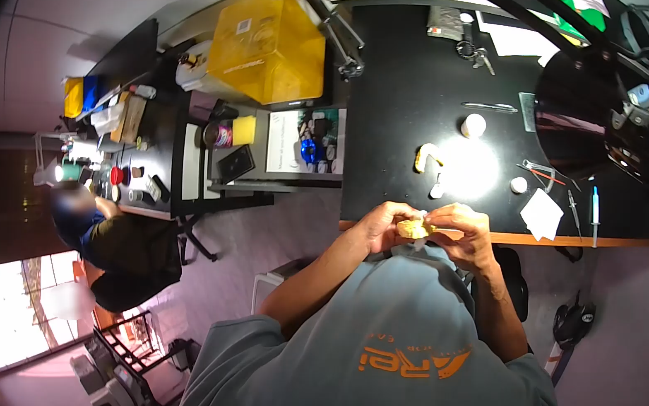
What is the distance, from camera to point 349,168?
1.924 feet

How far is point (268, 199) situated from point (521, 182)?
4.373 ft

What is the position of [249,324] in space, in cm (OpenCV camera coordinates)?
(-11.7, 18.4, 34.6)

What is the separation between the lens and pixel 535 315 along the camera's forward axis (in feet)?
3.538

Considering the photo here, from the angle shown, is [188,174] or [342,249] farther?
[188,174]

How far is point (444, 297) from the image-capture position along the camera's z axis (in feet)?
1.130

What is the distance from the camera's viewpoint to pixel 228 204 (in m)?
1.521

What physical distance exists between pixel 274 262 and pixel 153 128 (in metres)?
1.049

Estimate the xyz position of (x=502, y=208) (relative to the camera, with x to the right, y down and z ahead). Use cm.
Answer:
(40.2, 1.1, 47.5)

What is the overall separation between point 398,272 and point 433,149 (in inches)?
11.47

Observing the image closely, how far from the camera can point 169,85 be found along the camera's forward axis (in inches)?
31.32

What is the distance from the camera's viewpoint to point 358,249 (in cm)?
42.3

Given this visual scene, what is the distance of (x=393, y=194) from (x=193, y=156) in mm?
781

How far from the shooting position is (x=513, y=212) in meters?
0.462

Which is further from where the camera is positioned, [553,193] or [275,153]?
[275,153]

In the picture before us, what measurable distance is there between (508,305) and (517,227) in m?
0.229

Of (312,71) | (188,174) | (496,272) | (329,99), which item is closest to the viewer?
(496,272)

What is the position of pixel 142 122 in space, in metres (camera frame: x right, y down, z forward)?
(-0.781, -0.344, 0.841)

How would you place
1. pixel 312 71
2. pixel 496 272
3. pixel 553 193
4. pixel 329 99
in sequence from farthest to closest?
pixel 329 99 → pixel 312 71 → pixel 553 193 → pixel 496 272

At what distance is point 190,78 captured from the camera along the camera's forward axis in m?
0.633

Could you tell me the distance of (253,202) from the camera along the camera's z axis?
1.497m

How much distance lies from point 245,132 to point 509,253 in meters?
1.157

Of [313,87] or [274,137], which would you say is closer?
[313,87]
